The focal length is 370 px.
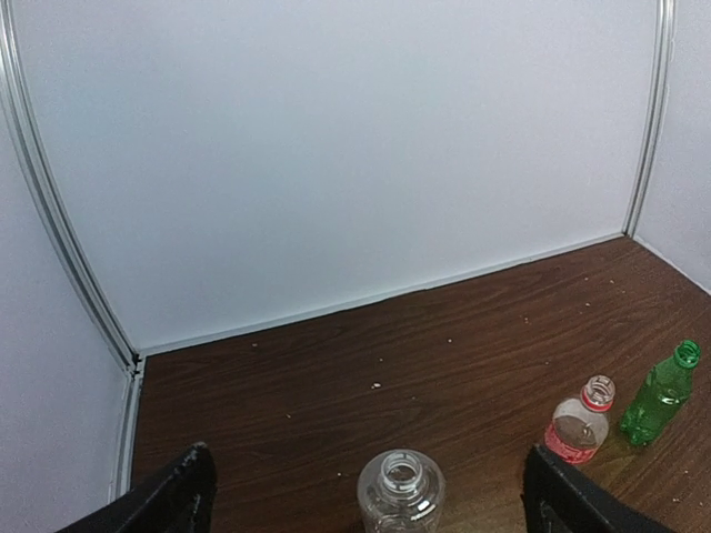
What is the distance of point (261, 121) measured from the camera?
47.2 cm

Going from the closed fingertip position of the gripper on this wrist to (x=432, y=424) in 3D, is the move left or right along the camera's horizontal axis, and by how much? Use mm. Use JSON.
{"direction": "right", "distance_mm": 84}

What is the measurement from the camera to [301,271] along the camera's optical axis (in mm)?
609

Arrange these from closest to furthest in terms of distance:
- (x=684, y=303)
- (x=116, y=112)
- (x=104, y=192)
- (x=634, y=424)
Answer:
(x=634, y=424) → (x=116, y=112) → (x=104, y=192) → (x=684, y=303)

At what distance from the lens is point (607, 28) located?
0.521 m

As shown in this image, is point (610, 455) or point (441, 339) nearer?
point (610, 455)

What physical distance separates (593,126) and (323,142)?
558 mm

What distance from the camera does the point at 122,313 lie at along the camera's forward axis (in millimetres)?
546

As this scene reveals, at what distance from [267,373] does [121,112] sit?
431mm

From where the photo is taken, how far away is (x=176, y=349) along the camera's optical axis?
58.0 centimetres

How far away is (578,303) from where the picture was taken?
0.602 meters

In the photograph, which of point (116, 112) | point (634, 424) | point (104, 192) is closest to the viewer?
point (634, 424)

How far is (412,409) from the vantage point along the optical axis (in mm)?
464

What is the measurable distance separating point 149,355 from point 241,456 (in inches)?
11.08

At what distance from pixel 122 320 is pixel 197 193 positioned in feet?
0.886

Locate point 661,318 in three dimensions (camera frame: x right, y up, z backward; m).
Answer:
(0.551, -0.075, -0.543)

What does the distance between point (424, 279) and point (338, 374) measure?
267mm

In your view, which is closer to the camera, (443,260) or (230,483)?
(230,483)

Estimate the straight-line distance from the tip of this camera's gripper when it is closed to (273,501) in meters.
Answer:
0.354

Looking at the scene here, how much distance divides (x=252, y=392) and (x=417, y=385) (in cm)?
23.3

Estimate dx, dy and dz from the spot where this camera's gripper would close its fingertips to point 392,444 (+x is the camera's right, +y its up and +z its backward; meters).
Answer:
(0.032, -0.149, -0.329)

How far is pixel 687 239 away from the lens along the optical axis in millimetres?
654

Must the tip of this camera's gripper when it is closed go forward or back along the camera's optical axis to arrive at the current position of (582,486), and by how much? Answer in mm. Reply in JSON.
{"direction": "back", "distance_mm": 28}

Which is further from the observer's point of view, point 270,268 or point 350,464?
point 270,268

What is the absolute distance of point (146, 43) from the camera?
36.4cm

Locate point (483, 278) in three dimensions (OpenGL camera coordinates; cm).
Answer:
(22.5, 0.0, -68.6)

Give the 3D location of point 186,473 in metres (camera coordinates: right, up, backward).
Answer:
(-0.044, -0.048, -0.077)
